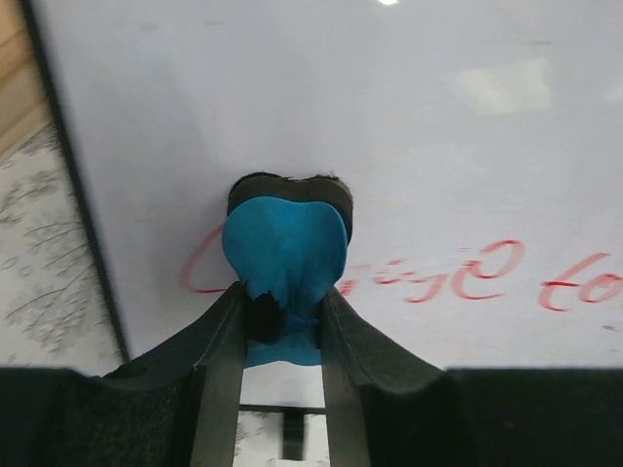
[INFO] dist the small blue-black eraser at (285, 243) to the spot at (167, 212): 37 millimeters
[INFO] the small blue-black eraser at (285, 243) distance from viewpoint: 119 millimeters
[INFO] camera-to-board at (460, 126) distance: 111 millimeters
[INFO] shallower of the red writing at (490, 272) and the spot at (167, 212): The spot at (167, 212)
